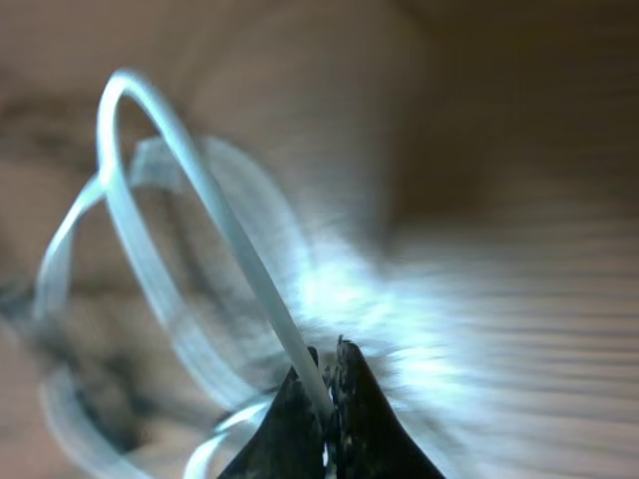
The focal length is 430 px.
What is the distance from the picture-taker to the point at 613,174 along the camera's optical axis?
0.340ft

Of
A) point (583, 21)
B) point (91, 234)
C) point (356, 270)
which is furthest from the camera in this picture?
point (91, 234)

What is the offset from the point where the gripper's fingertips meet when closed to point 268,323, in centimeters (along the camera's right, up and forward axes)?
(-1.6, 0.8, 4.2)

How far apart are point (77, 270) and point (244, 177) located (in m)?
0.075

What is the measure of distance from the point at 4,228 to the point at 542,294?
182 millimetres

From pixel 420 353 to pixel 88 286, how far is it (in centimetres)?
11.6

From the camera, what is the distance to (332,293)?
13.0 cm

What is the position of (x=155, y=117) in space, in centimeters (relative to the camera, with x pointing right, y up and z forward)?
(-5.0, 3.7, 13.0)

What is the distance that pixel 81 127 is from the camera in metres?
0.139

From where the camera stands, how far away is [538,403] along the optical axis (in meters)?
0.121

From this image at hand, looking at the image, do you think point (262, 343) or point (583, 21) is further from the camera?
point (262, 343)

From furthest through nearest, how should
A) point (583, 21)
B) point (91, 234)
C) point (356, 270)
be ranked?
point (91, 234), point (356, 270), point (583, 21)

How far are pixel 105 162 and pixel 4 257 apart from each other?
0.063m

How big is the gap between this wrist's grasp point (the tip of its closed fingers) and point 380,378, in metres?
0.043

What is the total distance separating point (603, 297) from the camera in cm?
11.1

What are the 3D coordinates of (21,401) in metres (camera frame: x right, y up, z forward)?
(-0.124, -0.067, 0.178)

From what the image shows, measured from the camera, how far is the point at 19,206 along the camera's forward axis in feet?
0.506

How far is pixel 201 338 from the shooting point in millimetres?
145

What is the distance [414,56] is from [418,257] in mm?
53

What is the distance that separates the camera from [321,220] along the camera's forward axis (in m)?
0.125

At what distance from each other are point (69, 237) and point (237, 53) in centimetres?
8.8

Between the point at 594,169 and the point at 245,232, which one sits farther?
the point at 245,232

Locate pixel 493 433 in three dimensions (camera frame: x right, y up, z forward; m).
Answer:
(0.051, -0.057, 0.127)

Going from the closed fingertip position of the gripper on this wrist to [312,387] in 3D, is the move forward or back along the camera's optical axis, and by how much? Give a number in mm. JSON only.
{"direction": "back", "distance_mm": 19}

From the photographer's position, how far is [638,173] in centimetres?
10.2

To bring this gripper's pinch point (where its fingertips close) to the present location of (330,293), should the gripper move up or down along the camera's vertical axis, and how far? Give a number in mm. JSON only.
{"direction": "up", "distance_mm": 18}

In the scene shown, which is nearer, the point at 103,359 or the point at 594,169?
the point at 594,169
